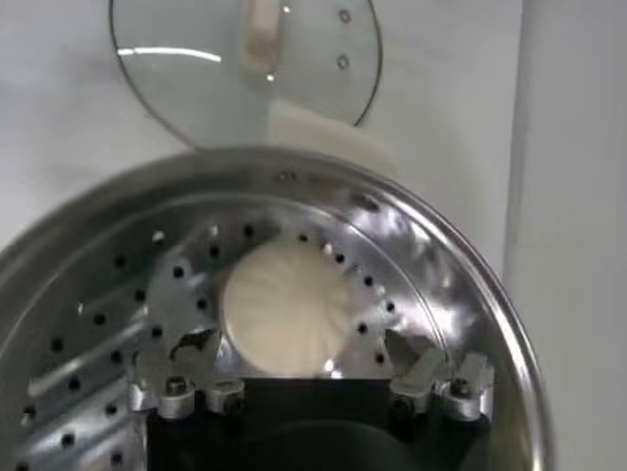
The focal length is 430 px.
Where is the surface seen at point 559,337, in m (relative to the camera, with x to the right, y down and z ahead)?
(0.236, 0.098, 0.429)

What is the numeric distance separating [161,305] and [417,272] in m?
0.153

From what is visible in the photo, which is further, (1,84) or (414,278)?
(1,84)

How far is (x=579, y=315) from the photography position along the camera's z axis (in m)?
0.417

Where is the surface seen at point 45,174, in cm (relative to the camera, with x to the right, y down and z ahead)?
(-23.7, -5.4, 36.2)

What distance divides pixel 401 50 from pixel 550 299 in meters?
0.311

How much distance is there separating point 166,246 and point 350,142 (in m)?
0.122

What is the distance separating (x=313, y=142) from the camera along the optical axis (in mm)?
229

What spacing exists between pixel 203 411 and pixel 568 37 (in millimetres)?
569

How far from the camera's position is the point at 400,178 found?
47.4cm

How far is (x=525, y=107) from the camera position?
0.543 metres

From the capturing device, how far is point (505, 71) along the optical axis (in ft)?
1.782

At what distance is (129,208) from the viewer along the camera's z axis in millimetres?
217

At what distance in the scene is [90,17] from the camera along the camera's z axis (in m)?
0.391

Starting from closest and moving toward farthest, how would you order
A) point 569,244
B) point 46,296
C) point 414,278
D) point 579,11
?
1. point 46,296
2. point 414,278
3. point 569,244
4. point 579,11

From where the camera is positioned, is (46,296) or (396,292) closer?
(46,296)

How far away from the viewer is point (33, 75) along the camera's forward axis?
36.8cm

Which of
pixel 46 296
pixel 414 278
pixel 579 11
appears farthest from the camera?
pixel 579 11

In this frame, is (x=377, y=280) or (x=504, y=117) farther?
(x=504, y=117)

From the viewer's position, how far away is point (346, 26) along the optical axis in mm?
475

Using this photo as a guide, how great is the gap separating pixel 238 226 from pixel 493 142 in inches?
14.93

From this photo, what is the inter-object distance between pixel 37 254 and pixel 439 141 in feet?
1.409

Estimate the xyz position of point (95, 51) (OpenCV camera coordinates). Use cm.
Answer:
(-20.5, -17.2, 38.8)
